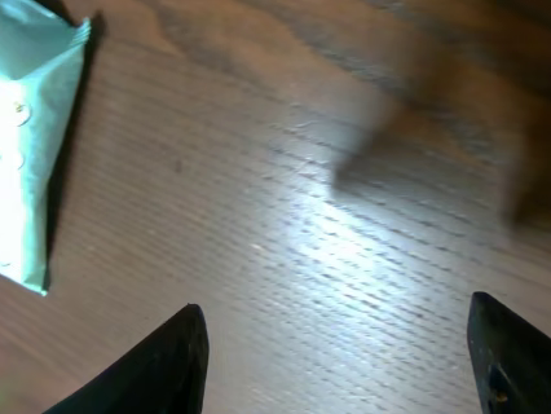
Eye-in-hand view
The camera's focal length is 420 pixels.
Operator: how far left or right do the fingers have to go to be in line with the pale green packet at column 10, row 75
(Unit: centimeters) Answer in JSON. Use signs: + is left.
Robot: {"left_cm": 9.6}
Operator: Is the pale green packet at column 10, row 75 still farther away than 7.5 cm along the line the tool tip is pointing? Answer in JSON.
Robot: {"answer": false}
